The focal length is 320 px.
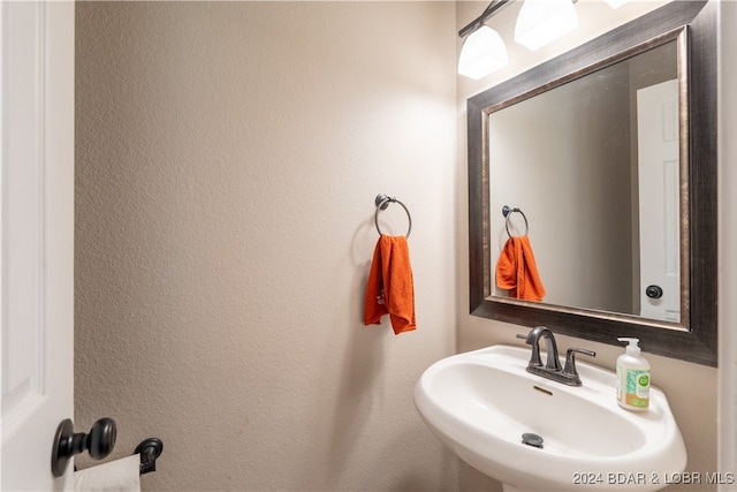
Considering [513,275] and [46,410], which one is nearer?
[46,410]

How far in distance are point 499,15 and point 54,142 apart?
1404 mm

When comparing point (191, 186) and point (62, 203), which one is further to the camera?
point (191, 186)

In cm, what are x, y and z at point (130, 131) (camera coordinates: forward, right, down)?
(84, -62, -30)

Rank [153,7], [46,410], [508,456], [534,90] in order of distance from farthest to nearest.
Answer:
[534,90], [153,7], [508,456], [46,410]

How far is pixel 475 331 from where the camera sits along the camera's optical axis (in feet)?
4.28

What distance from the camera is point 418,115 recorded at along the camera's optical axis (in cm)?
128

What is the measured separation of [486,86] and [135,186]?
1.24 metres

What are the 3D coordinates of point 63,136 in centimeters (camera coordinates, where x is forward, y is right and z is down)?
(46, -44, -16)

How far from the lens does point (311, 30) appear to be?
1.08 m

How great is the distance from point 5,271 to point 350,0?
1.26 m

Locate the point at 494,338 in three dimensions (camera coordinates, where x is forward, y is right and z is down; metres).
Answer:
(1.22, 0.48, 0.35)

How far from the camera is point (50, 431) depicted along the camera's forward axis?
0.41 metres

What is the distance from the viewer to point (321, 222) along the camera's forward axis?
1.09 m

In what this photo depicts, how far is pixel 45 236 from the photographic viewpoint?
0.41 meters

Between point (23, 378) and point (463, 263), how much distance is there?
1.28 m

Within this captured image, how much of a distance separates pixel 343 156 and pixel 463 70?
1.87ft

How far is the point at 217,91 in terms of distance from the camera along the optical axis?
0.94m

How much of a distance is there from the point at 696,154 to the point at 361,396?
1.18 meters

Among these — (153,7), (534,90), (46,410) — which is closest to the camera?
(46,410)

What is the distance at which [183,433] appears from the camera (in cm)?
90

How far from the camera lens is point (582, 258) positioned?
1.00 metres

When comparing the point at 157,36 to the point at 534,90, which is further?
the point at 534,90
